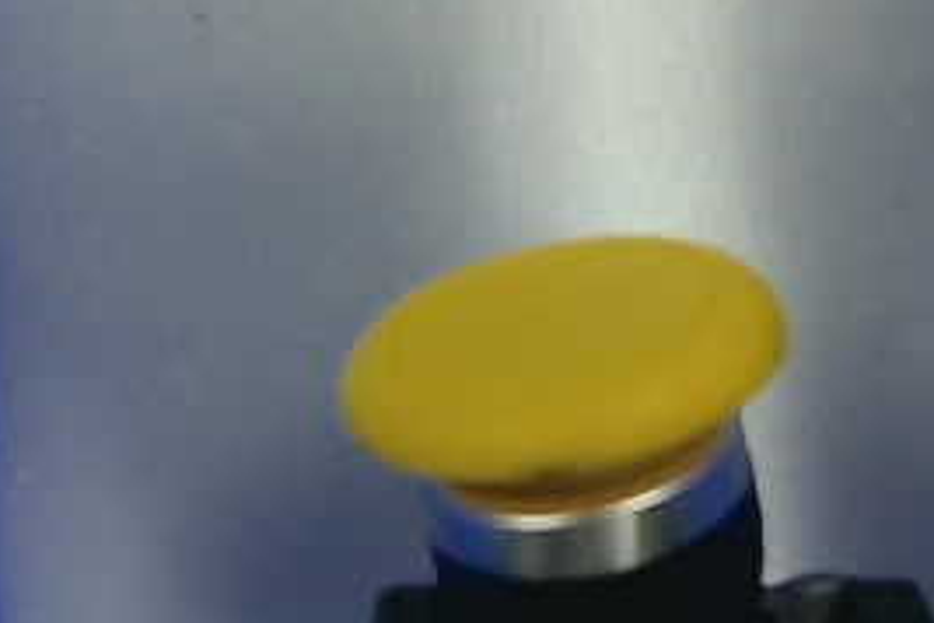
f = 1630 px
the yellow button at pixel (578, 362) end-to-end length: 4.0 cm
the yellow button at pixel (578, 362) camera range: 14.3 cm
